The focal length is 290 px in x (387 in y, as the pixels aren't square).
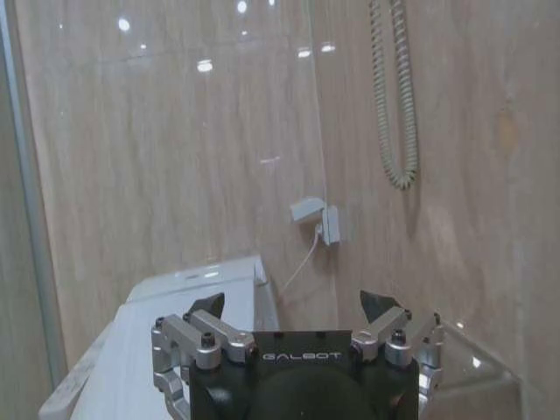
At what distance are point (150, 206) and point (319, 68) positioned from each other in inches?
28.31

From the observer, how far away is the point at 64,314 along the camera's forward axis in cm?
101.0

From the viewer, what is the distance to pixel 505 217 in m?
0.263

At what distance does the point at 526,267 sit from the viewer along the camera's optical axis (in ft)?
0.805

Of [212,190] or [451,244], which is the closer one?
[451,244]

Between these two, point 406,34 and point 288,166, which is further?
point 288,166

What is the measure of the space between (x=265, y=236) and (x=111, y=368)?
0.577m

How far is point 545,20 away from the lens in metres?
0.216

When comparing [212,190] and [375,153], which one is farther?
[212,190]

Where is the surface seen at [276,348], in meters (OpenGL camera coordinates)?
(-0.003, -0.044, -0.124)

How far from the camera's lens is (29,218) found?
0.985 meters

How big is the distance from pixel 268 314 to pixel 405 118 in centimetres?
64.9

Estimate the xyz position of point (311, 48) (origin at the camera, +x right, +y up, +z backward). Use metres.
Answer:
(0.107, 0.471, -1.060)

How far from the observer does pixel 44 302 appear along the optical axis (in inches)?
39.50

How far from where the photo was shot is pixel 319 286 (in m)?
1.038

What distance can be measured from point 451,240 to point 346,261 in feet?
1.719

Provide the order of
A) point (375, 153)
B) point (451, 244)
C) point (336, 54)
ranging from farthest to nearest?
point (336, 54), point (375, 153), point (451, 244)

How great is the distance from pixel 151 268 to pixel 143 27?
26.18 inches

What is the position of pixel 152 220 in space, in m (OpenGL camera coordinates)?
(-0.485, -0.014, -1.040)

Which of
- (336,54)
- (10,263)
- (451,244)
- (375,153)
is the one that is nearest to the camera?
(451,244)

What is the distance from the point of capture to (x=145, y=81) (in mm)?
1035

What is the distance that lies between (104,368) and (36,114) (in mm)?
816

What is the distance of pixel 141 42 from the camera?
1028 millimetres
